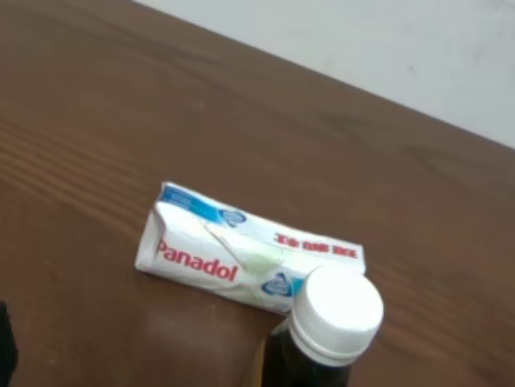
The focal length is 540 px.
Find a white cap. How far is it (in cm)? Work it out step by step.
Location: (337, 314)
Edges: (313, 357), (358, 274)
Size in the image = √((358 - 313)² + (357 - 274)²) = 94 px
Actual size ≈ 3.3 cm
Distance = focal length · actual size / size in the image = 540 · 3.3 / 94 = 19.0 cm
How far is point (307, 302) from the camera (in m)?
0.185
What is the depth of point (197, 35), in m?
0.625
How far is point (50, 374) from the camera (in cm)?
25.1
